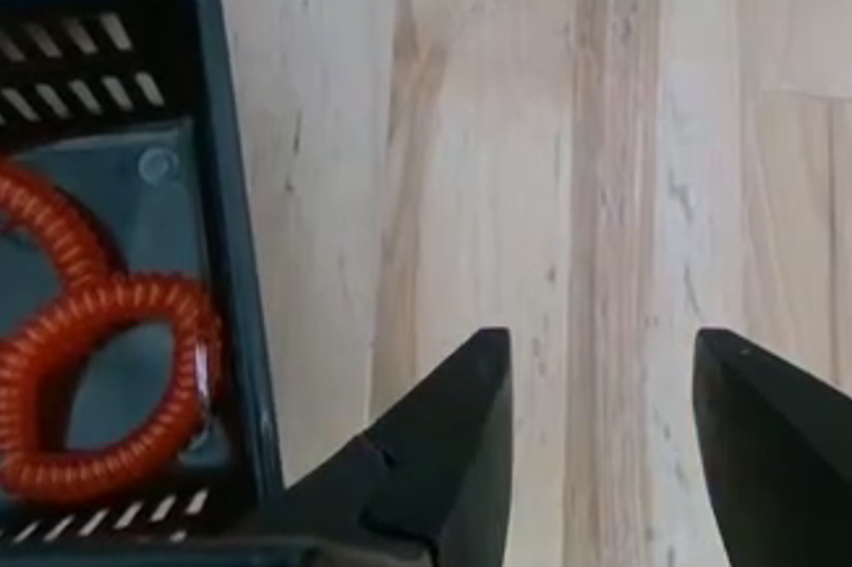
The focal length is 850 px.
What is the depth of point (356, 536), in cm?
5.9
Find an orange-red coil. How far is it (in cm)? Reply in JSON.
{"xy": [58, 476], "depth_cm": 17.7}
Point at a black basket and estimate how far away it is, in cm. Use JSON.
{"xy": [58, 69], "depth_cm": 17.6}
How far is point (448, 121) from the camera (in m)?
0.217
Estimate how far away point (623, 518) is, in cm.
20.7
